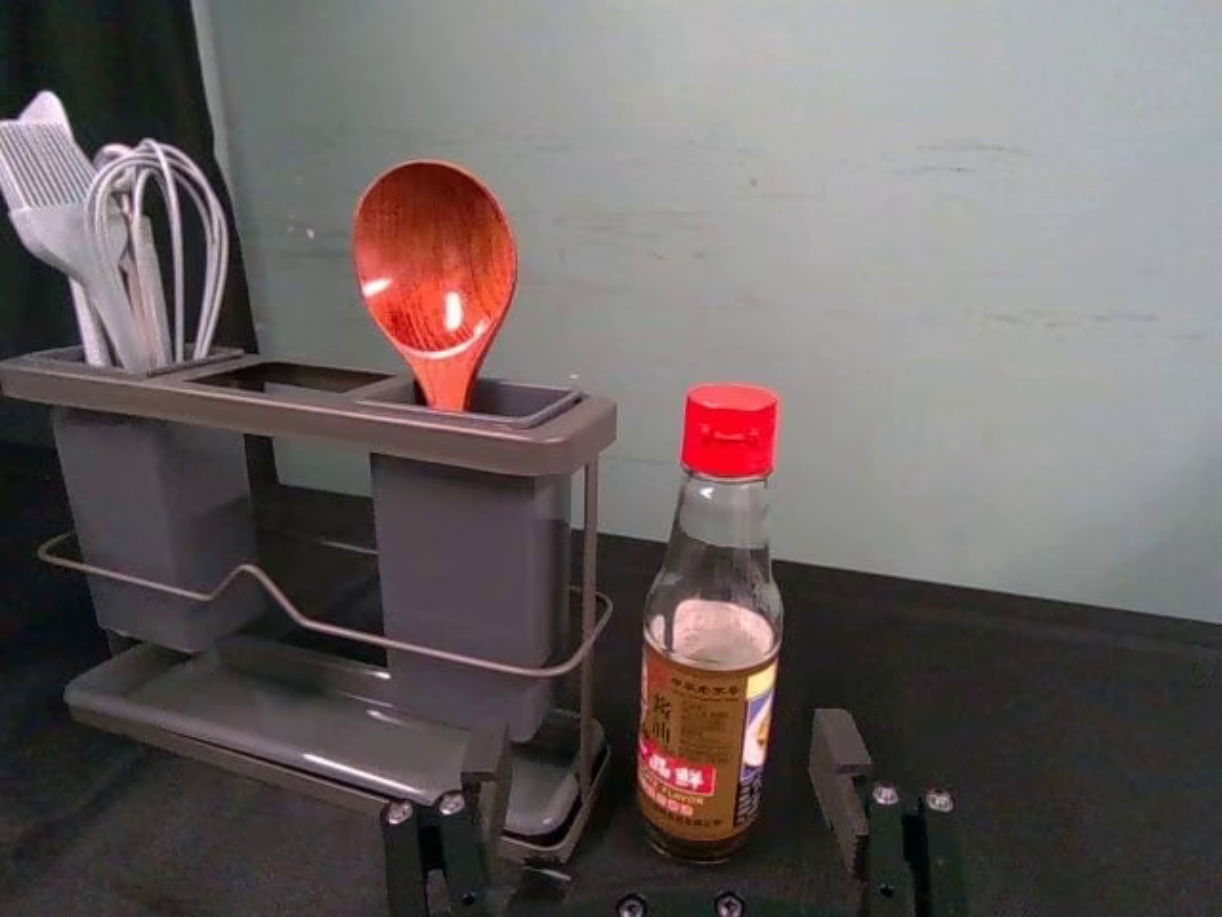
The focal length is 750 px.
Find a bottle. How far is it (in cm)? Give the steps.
Location: (713, 650)
Edge pixels: (643, 618), (781, 626)
Apparent size = √((781 - 643)² + (626 - 618)²) = 138 px
True size ≈ 4.5 cm
Distance = focal length × true size / apparent size = 750 × 4.5 / 138 = 24.5 cm
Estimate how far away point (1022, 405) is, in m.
0.719
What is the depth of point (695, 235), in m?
0.753
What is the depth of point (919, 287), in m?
0.711
